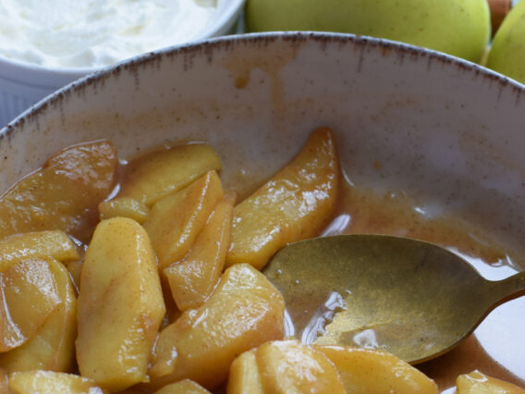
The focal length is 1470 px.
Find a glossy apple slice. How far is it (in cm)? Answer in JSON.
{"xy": [118, 304], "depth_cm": 43.0}
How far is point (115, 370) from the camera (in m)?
0.417
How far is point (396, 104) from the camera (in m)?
0.496
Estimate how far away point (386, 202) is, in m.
0.502
